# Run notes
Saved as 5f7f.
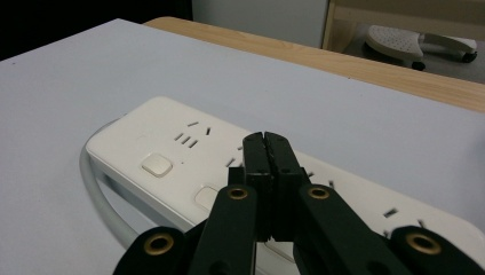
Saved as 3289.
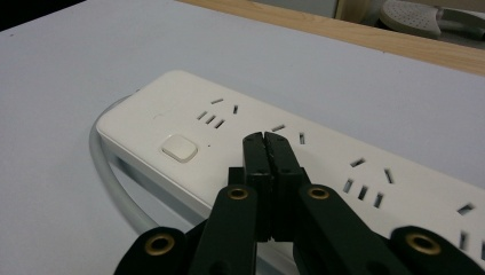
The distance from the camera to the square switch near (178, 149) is 12 cm.
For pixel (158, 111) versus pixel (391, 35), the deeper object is pixel (391, 35).
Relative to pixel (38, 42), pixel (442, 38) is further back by 112 cm.
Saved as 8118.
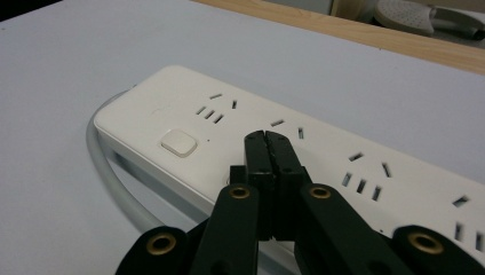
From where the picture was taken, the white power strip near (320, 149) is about 12 cm away.
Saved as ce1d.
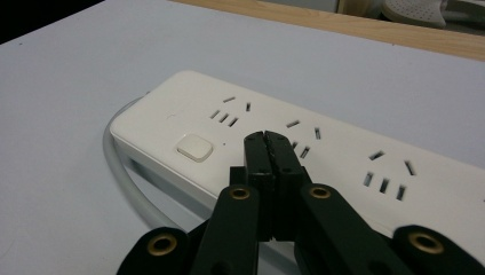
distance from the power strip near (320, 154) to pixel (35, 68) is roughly 30 cm
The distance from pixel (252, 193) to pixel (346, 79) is 16 cm.
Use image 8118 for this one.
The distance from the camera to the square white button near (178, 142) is 12 cm.
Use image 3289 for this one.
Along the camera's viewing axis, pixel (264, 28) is 27 cm out.
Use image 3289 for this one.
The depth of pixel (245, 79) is 21 cm.
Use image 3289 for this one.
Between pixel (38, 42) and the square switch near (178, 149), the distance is 28 cm.
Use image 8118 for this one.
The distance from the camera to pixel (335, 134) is 12 cm.
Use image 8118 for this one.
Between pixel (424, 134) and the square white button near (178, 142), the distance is 16 cm.
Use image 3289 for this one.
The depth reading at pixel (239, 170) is 9 cm.
